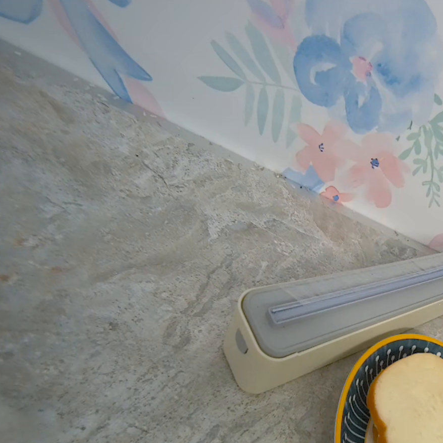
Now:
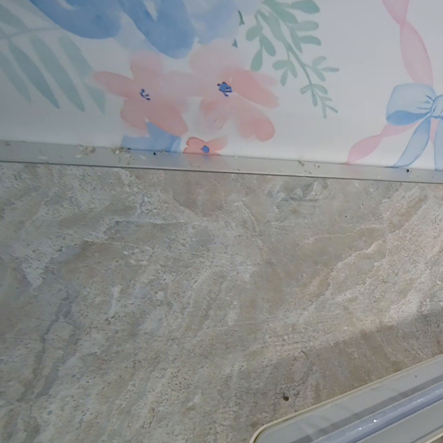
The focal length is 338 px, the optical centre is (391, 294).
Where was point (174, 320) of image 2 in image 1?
hidden
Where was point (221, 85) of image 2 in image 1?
[373, 160]
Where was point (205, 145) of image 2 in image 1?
[337, 195]
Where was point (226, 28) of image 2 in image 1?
[398, 128]
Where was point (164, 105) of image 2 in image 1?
[329, 158]
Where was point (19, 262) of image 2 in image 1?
[206, 218]
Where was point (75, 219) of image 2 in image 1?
[248, 206]
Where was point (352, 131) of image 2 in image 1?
[442, 224]
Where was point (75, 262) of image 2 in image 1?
[241, 234]
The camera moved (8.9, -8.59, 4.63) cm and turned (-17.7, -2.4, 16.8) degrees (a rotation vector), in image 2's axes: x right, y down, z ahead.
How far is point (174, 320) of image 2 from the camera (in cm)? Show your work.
Same point in image 1: hidden, so can't triangulate
Depth by eye: about 26.8 cm
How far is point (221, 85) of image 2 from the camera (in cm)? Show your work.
Same point in image 1: (373, 160)
Lens distortion: small, but non-square pixels can throw off triangulation
Depth by eye: about 31.2 cm
